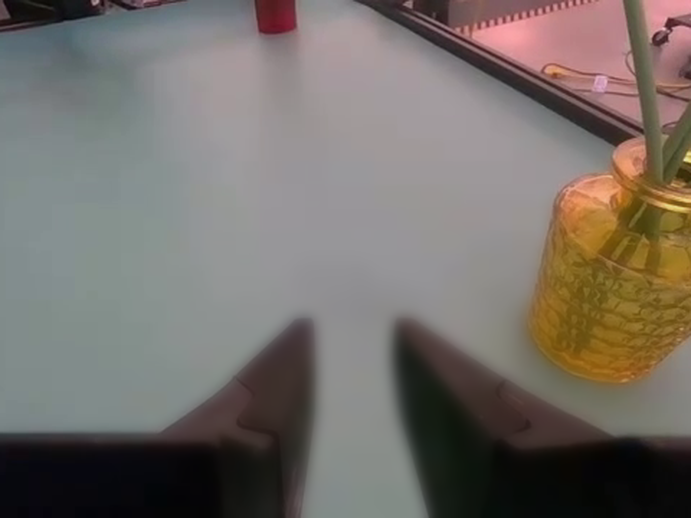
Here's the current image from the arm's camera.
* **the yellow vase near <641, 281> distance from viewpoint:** 178 millimeters
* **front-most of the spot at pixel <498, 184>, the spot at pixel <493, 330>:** the spot at pixel <493, 330>
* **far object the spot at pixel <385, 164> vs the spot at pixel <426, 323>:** the spot at pixel <385, 164>
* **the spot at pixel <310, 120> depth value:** 418 millimeters
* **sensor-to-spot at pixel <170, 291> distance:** 269 millimeters
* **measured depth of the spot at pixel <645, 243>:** 180 millimeters
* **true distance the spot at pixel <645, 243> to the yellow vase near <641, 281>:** 14 millimeters
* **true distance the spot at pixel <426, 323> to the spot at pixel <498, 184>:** 141 millimeters
